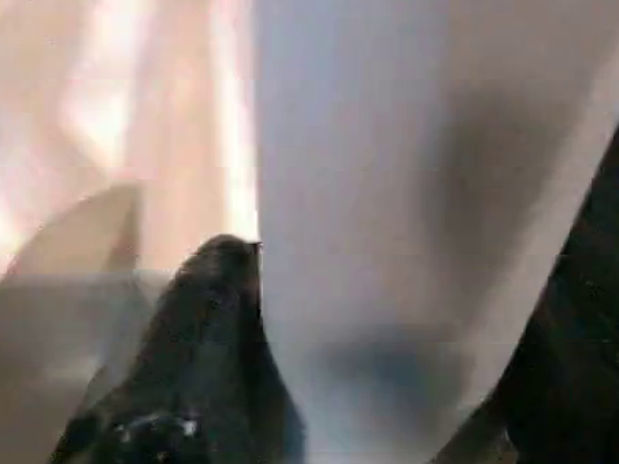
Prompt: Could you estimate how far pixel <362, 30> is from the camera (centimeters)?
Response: 4.5 centimeters, roughly.

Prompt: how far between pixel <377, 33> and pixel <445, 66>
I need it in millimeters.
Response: About 6 millimeters apart.

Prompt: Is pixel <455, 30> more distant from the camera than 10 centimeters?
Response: no

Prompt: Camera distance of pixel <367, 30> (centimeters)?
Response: Estimated at 4.4 centimeters.

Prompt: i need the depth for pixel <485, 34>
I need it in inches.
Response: It's 1.7 inches away.

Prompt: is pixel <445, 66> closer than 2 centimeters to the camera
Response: no

